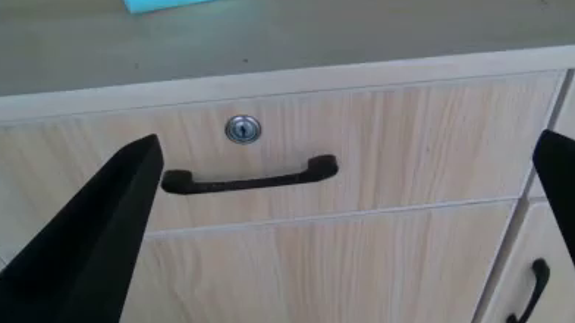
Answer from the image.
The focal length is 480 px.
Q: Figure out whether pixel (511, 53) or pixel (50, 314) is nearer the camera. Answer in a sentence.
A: Comparing pixel (50, 314) with pixel (511, 53), the nearer to the camera is pixel (50, 314).
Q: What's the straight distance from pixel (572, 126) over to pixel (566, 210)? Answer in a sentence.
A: distance from pixel (572, 126) to pixel (566, 210) is roughly 30.2 cm
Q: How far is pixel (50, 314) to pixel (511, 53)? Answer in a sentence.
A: Measured point to point, pixel (50, 314) and pixel (511, 53) are 32.5 cm apart.
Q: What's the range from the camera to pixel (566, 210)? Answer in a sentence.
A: Seen from the camera, pixel (566, 210) lies at a depth of 10.5 cm.
